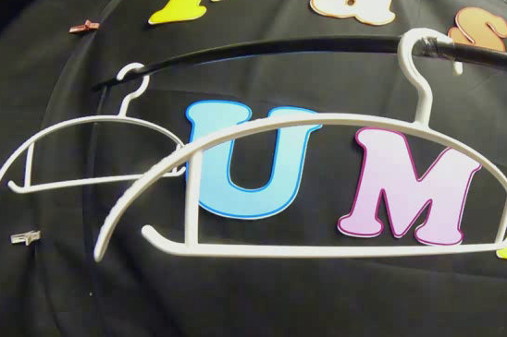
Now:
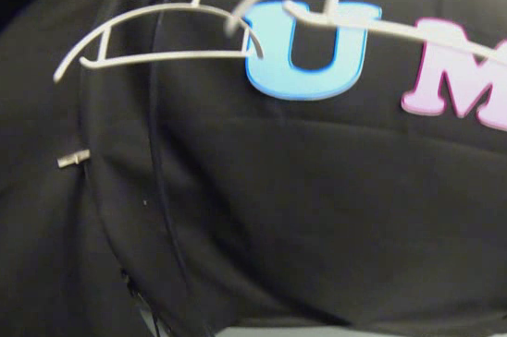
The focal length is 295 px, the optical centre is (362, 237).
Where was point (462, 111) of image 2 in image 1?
[399, 232]
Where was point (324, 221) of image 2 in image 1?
[262, 331]
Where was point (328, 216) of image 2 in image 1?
[266, 327]
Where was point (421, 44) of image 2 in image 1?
[363, 160]
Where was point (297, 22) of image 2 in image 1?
[247, 130]
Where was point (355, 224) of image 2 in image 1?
[293, 336]
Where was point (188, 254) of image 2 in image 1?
out of view
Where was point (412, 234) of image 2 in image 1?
out of view
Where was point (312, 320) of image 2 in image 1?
out of view
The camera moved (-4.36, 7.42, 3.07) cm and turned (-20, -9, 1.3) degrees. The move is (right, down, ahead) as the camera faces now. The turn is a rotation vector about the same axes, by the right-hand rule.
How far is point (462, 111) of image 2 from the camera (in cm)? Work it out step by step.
Same point in image 1: (399, 232)
Lens distortion: too large to triangulate
Depth ≈ 66.3 cm
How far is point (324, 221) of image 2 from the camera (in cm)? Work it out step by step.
Same point in image 1: (262, 331)
Lens distortion: too large to triangulate
Depth ≈ 83.2 cm
